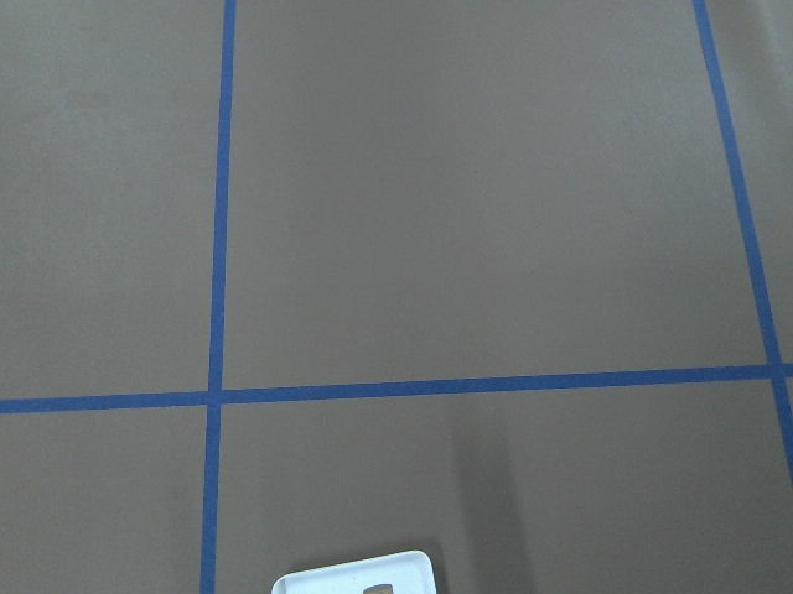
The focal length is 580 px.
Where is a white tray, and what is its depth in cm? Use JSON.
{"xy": [405, 572], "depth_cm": 37.8}
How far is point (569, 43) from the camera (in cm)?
47.7
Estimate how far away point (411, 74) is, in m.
0.475
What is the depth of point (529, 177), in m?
0.448
